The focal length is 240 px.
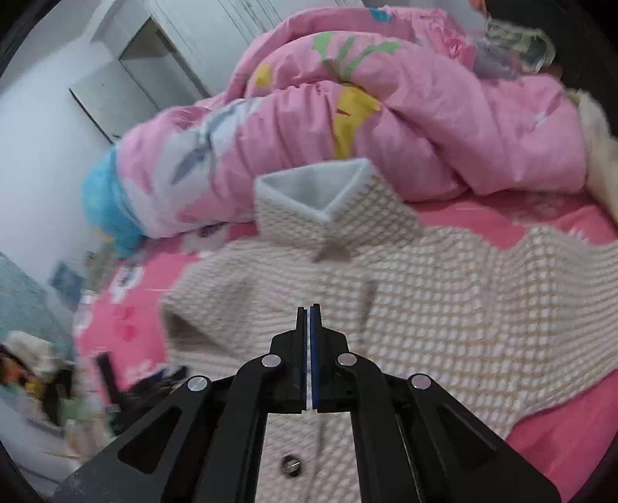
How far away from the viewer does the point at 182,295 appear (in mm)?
304

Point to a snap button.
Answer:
(290, 463)

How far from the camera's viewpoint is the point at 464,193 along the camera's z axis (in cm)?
28.2

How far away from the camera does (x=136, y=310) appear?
0.49m

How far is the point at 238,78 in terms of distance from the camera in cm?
42.5

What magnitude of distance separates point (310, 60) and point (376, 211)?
0.24m

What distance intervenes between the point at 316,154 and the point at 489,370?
12.48 inches

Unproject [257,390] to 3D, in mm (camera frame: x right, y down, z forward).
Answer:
(-15, 41, 63)

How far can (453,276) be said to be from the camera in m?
0.22

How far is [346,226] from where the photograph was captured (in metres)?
0.28

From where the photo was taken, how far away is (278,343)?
9.2 centimetres

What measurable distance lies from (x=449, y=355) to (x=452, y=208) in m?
0.20

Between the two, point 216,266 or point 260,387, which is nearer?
point 260,387

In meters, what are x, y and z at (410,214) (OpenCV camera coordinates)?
(0.122, -0.049, 0.260)

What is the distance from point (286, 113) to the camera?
0.935 ft

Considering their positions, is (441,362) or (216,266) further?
(216,266)

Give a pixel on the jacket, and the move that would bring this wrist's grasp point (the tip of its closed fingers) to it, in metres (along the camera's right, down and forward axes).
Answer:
(444, 302), offset (0.141, 0.011, 0.085)

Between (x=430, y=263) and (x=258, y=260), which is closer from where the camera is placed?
(x=430, y=263)

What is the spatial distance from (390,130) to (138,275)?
750 mm

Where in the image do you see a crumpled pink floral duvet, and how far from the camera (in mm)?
(386, 116), 249 mm
